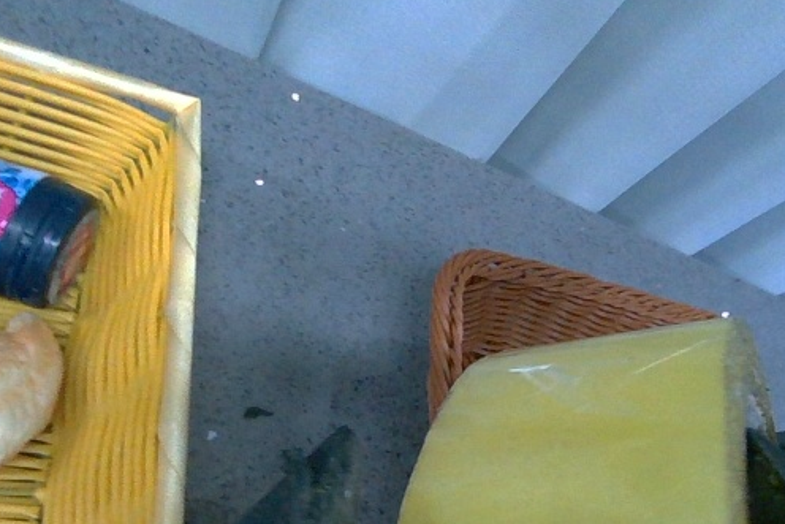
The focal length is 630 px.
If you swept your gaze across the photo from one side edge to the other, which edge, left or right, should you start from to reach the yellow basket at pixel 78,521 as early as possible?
Left

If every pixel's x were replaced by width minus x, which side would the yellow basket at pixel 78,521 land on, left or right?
Right

